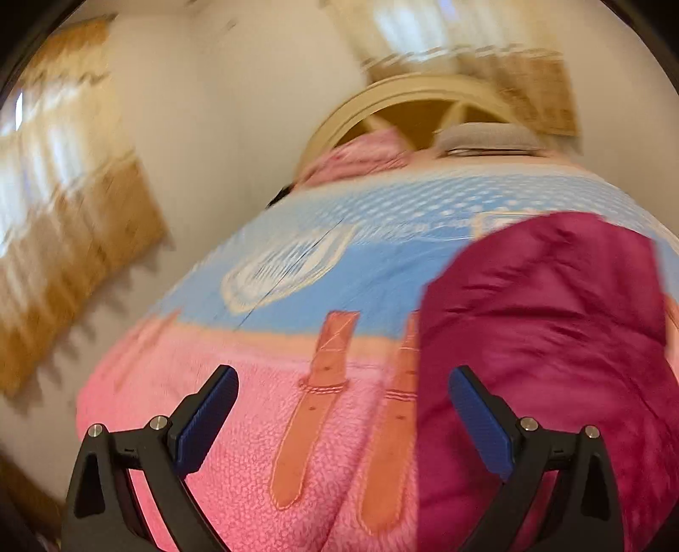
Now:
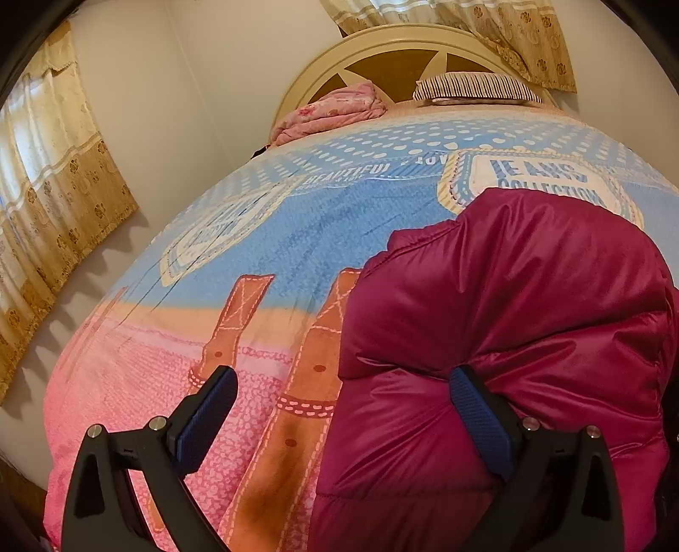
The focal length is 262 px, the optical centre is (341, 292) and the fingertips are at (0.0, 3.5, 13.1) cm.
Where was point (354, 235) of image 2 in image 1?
[415, 286]
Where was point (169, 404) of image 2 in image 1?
[283, 408]
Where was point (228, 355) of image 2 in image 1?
[338, 368]
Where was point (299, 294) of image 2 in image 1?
[385, 326]
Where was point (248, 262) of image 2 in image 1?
[330, 300]
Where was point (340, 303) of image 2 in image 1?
[416, 332]
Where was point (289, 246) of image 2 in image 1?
[364, 290]
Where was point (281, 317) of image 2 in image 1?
[374, 342]
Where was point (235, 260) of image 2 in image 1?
[316, 297]
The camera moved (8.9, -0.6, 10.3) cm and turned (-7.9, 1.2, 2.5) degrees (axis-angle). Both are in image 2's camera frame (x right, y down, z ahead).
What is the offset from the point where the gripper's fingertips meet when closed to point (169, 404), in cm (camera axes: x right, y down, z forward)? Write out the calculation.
Same point in image 1: (283, 408)
Lens distortion: too large to triangulate
Depth ≈ 18.2 cm
Right of the camera ≈ -15.5 cm
Down from the camera ≈ 10.1 cm
From the fingertips = (right, down, depth) - fingertips = (-15.5, 10.1, 18.2) - (0.0, 3.5, 13.1) = (-15.5, 6.6, 5.1) cm
Would closing now pinch that exact spot? no
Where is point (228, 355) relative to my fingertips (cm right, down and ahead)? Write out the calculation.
Same point in image 1: (338, 368)
Lens distortion: too large to triangulate
Depth ≈ 20.6 cm
Right of the camera ≈ -9.7 cm
Down from the camera ≈ 5.4 cm
From the fingertips = (right, down, depth) - fingertips = (-9.7, 5.4, 20.6) - (0.0, 3.5, 13.1) = (-9.7, 1.9, 7.5) cm
Would closing now pinch that exact spot? no
